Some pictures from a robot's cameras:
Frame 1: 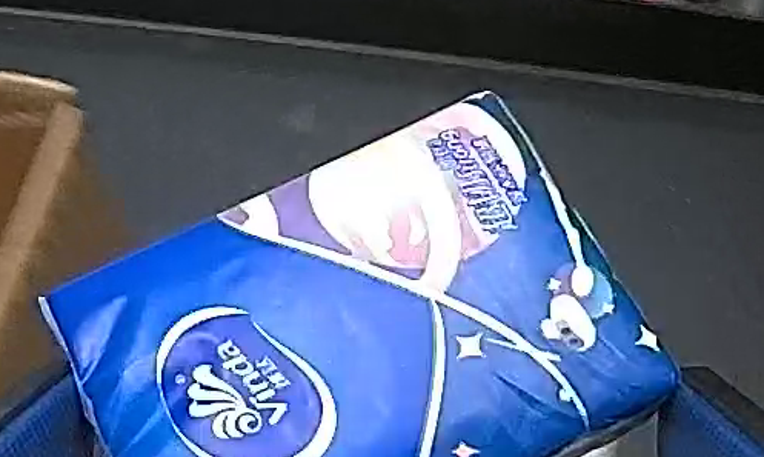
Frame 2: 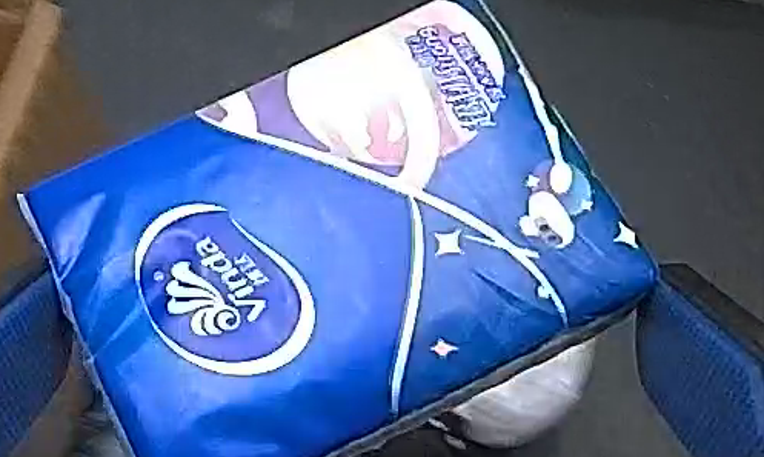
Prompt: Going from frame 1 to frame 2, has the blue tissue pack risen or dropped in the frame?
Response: Risen

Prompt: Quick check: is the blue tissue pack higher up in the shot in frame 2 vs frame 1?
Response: Yes

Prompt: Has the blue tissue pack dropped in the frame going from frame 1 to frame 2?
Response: No

